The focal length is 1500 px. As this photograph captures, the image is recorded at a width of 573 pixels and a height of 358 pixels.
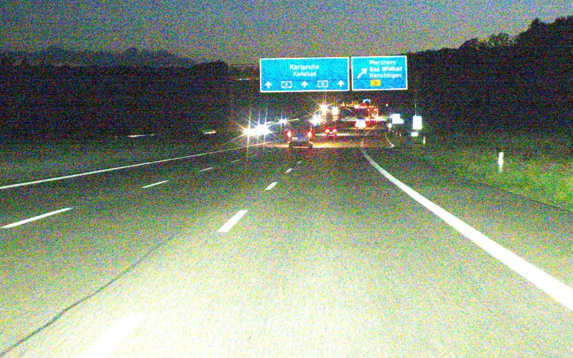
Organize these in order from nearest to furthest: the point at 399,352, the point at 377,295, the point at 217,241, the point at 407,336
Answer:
the point at 399,352 < the point at 407,336 < the point at 377,295 < the point at 217,241

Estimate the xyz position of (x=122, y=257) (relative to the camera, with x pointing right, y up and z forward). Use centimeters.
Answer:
(-200, -96, 1848)

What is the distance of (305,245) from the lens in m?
20.6

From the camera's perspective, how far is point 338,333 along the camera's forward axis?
38.1 ft

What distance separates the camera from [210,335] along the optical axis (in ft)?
37.5

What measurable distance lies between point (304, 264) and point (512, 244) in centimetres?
452

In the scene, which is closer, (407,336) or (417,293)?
(407,336)

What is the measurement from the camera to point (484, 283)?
15.6 metres

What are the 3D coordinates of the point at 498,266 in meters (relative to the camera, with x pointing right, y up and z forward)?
(2.51, -1.03, 17.79)

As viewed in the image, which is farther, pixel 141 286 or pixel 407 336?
pixel 141 286

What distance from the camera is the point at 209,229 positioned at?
927 inches

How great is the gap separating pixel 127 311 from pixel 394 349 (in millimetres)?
3132

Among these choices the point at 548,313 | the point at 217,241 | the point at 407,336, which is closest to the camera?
the point at 407,336

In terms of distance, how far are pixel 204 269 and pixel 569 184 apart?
22270 millimetres

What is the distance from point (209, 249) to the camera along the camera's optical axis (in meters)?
19.5

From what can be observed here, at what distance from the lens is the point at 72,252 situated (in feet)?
63.0

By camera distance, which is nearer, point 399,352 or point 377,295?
point 399,352

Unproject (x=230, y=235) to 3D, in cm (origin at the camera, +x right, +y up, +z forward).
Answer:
(-83, -83, 2241)

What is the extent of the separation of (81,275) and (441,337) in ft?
19.1

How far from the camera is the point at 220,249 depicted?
63.9 ft

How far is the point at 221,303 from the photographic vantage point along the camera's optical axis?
13602mm

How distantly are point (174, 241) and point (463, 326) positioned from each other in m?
9.59

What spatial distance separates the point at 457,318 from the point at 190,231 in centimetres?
1101
